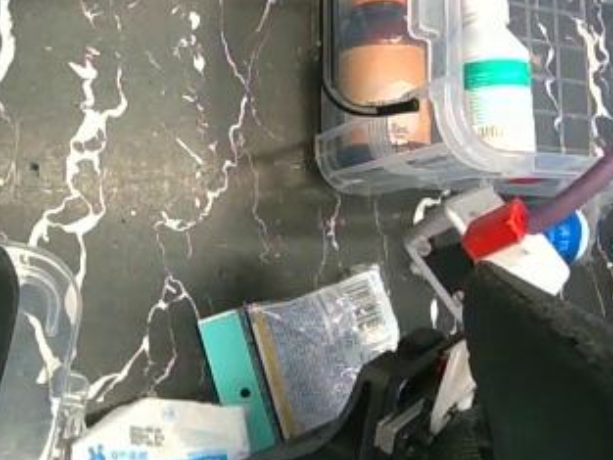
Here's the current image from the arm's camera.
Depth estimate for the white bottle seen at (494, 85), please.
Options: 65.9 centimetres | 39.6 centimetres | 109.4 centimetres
39.6 centimetres

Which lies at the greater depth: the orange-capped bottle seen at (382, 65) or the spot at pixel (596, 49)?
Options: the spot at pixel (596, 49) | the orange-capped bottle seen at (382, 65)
the spot at pixel (596, 49)

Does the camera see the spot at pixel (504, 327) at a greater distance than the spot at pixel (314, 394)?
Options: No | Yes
No

